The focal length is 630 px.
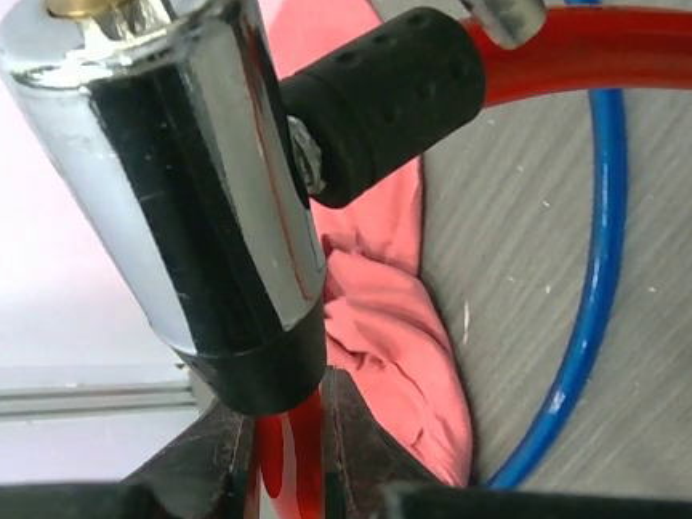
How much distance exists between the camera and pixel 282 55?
54.8cm

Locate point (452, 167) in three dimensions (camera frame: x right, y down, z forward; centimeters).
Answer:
(6.2, -5.4, 38.4)

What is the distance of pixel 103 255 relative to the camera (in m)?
0.674

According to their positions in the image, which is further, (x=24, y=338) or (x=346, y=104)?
(x=24, y=338)

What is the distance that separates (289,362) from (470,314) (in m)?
0.283

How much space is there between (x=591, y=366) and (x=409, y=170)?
0.563 ft

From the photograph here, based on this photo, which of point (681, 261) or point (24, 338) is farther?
point (24, 338)

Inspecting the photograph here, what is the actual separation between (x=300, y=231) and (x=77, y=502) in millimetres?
53

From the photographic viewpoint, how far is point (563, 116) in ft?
1.039

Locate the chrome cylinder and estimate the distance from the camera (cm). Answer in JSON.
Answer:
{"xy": [183, 162], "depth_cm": 6.5}

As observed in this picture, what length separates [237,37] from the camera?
6.3cm

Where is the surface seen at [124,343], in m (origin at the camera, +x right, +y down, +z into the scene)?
(-0.280, 0.106, 0.768)

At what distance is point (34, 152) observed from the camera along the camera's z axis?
1.875 feet

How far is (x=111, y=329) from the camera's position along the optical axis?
74.4 centimetres

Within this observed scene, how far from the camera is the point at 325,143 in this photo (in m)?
0.079

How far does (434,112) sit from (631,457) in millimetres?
244

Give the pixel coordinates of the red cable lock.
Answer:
(649, 58)

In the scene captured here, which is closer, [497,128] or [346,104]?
[346,104]

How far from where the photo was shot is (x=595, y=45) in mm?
94
